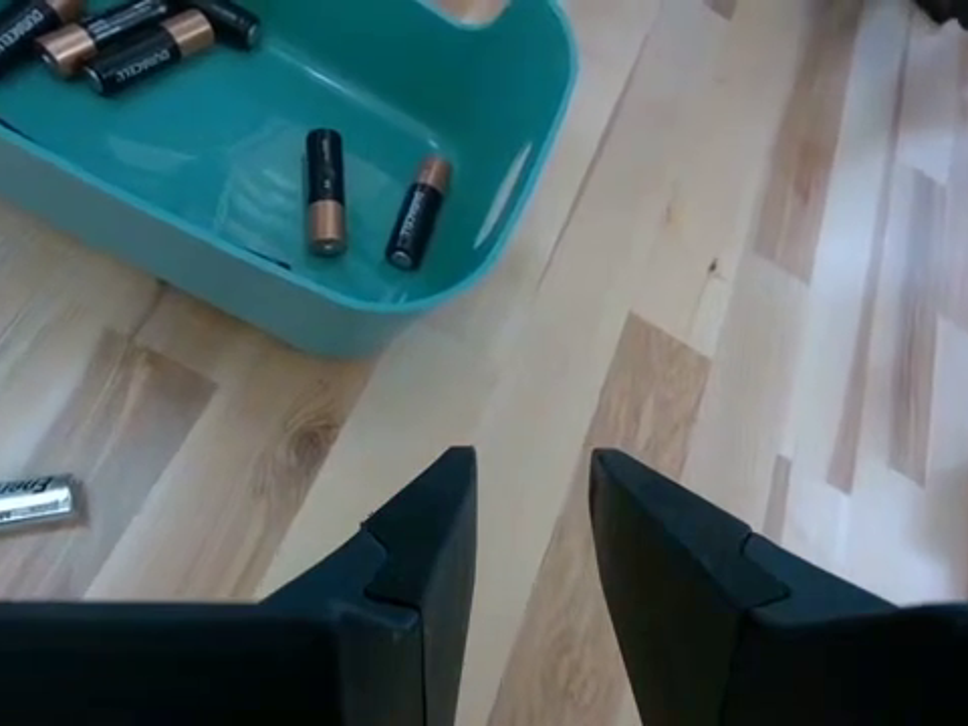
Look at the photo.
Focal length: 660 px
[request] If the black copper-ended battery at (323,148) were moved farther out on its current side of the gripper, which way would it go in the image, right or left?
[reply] left
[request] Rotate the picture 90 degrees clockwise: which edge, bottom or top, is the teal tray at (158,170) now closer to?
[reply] top
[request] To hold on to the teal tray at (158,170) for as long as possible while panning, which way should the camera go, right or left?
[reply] left
